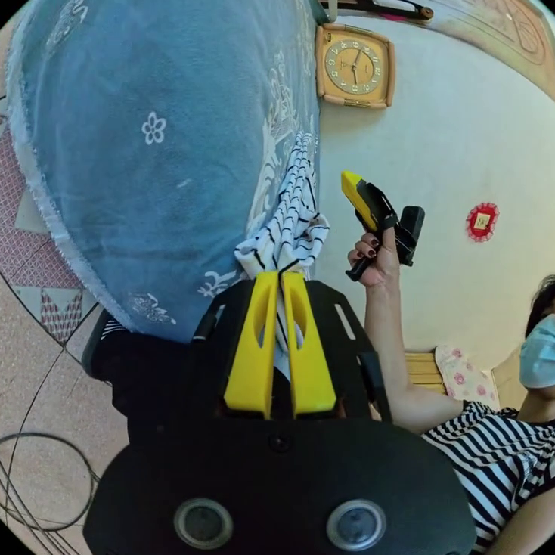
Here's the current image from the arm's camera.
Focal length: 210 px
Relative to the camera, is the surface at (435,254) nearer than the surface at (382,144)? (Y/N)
N.

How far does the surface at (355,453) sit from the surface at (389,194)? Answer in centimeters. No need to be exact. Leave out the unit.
122

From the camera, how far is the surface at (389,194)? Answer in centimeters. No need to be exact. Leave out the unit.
99

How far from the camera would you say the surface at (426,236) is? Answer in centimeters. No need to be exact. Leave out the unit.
108

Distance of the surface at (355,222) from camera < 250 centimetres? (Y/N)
Y.

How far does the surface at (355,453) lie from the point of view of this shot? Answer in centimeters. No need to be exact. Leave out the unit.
4

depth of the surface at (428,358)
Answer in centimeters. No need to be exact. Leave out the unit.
170

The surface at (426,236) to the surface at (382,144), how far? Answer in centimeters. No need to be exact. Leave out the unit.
60

